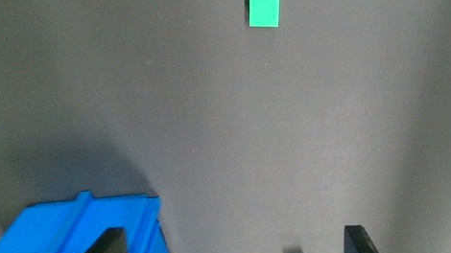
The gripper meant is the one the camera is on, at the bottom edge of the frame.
TCP lateral offset to the green cube at (262, 1)	Right by 13 millimetres.
gripper advance needed to reach the green cube at (262, 1)	289 millimetres.
Wrist-cam up/down from the tool axis toward the green cube at (262, 1)	Up.
